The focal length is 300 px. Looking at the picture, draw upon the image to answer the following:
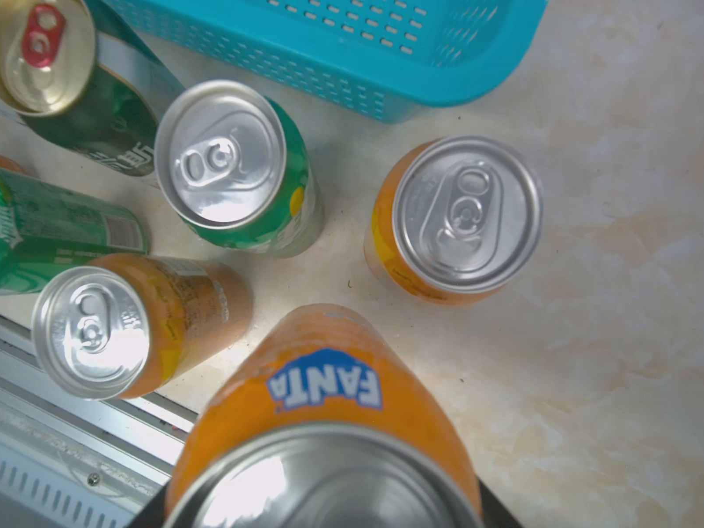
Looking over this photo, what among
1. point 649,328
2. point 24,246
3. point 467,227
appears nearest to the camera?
point 467,227

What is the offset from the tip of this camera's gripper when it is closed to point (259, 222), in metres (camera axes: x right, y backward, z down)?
(-0.030, -0.028, -0.071)

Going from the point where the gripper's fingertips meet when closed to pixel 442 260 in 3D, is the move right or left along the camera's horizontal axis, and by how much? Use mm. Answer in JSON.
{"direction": "right", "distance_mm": 42}

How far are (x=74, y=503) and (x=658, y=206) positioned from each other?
0.500 meters

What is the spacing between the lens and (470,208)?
11.3 centimetres

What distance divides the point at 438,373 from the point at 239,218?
18.0 cm

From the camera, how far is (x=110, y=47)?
0.120 m

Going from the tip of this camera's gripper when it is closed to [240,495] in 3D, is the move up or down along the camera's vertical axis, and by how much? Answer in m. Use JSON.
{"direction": "up", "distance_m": 0.019}

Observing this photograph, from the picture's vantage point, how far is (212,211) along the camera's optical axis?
118mm

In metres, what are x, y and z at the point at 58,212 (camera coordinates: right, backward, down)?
(-0.168, -0.154, -0.028)

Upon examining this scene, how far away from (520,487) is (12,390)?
0.424 metres

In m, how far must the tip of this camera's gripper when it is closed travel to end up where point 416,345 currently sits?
0.145

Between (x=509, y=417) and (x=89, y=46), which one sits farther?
(x=509, y=417)

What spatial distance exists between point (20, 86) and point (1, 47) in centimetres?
1.7

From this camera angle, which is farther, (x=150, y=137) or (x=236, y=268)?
(x=236, y=268)

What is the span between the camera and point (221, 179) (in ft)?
0.381

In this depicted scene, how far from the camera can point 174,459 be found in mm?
225

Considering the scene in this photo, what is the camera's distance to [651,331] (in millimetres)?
224

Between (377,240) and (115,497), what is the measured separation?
0.300m

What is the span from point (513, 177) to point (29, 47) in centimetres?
20.3

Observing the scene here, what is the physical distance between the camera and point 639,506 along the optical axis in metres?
0.222

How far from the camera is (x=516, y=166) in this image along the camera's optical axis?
0.115 metres

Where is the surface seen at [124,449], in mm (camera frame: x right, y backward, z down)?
(-193, -225, 146)

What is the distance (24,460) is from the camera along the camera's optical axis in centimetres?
22.2

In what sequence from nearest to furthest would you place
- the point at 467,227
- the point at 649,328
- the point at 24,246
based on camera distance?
the point at 467,227, the point at 24,246, the point at 649,328

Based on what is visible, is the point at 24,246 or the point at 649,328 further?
the point at 649,328

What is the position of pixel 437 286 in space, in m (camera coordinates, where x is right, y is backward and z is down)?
(0.031, -0.114, 0.008)
